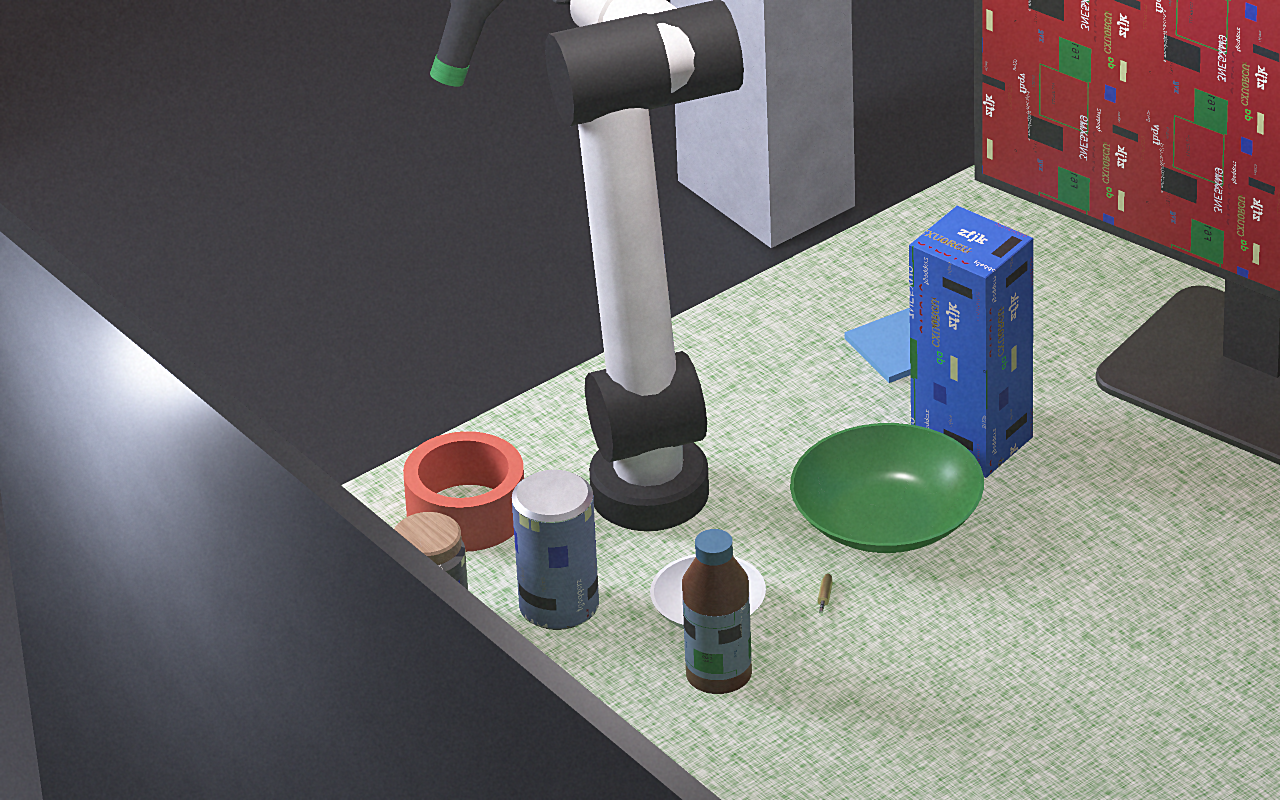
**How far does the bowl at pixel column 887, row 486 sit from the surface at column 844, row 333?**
Roughly 0.21 m.

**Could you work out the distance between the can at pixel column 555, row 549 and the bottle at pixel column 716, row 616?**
Roughly 0.15 m.

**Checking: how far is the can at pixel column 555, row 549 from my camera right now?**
Roughly 4.73 m.

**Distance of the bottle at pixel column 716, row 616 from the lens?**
Roughly 4.66 m.

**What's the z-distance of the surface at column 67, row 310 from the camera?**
Roughly 4.45 m.

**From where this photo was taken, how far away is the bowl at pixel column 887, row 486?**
Roughly 4.91 m.

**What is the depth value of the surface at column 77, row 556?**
Roughly 4.64 m.

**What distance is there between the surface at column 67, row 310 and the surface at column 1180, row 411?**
Roughly 1.03 m.

